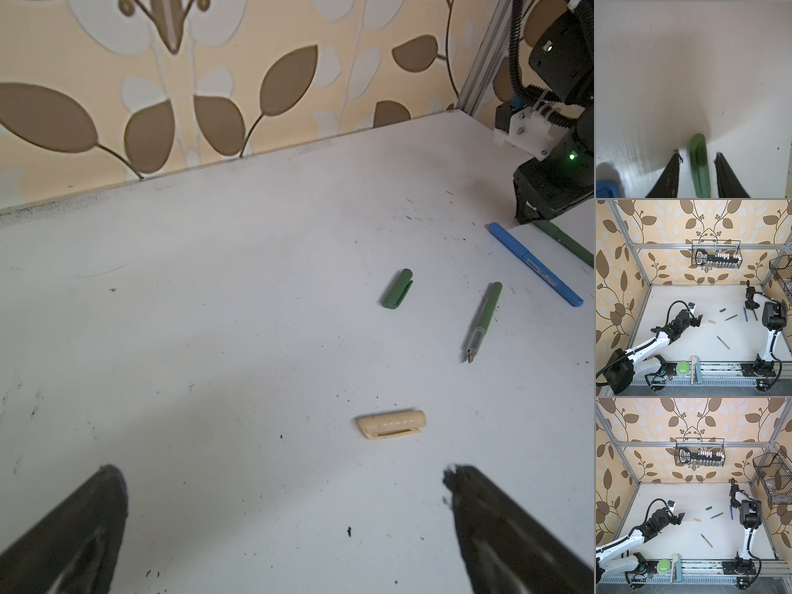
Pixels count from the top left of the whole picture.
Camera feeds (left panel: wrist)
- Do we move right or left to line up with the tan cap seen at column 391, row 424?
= right
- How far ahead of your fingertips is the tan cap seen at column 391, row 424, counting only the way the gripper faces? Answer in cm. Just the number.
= 14.3
